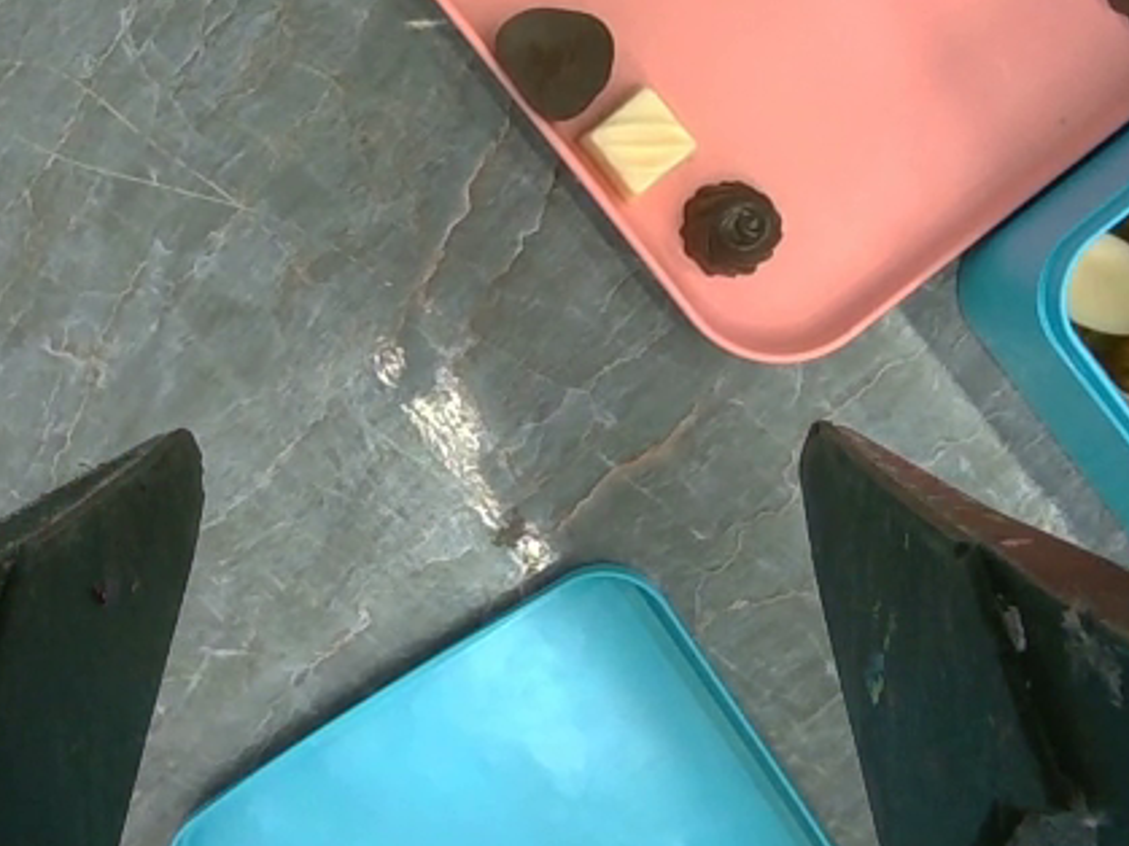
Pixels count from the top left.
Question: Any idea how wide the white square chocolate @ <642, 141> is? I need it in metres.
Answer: 0.026 metres.

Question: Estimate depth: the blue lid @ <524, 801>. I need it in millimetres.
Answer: 338 millimetres.

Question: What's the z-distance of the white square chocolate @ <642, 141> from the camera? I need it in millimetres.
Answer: 305 millimetres.

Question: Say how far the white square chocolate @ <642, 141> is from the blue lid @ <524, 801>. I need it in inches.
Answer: 8.3 inches.

